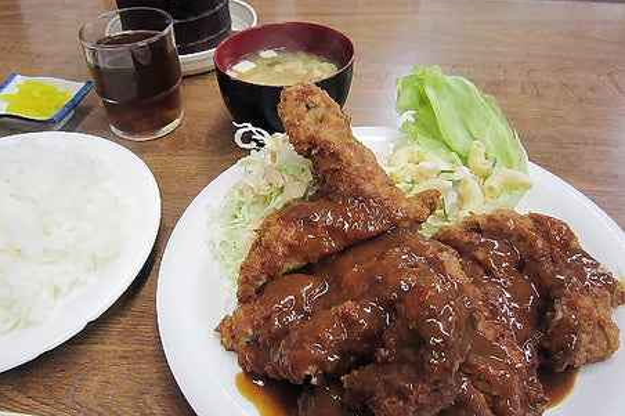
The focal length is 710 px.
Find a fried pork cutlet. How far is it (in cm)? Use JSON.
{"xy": [339, 195], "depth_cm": 38.0}
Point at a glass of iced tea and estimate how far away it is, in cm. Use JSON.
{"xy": [136, 71], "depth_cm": 49.0}
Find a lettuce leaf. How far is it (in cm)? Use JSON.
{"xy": [456, 119], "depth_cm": 47.1}
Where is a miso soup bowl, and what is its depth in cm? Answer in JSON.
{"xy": [274, 39], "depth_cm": 50.8}
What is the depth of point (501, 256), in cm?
35.9
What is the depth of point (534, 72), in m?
0.57
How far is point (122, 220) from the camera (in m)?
0.42
